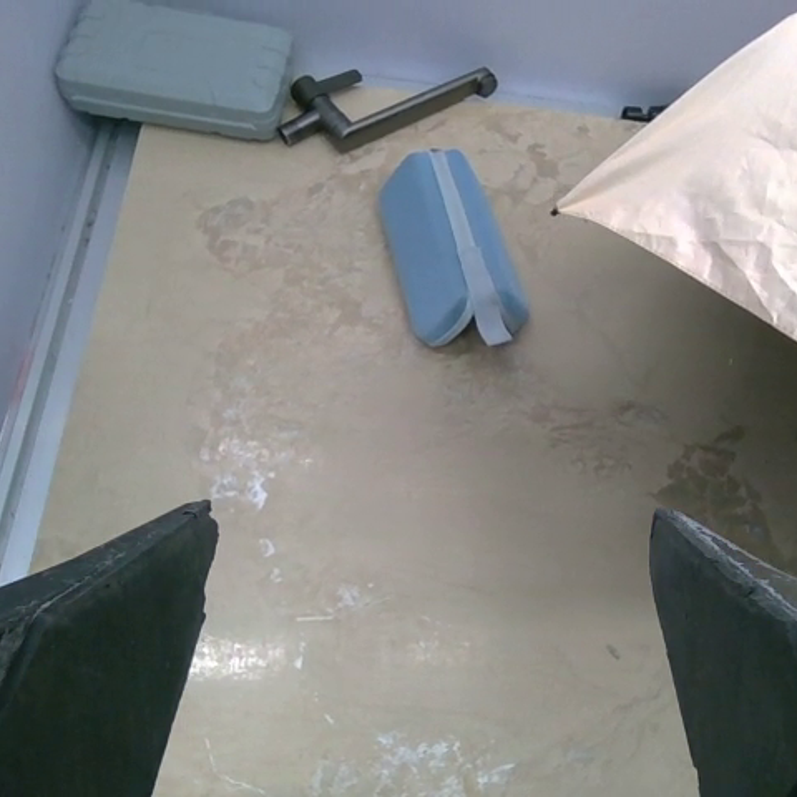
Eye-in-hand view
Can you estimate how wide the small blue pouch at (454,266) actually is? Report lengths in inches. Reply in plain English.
Best guess: 3.8 inches.

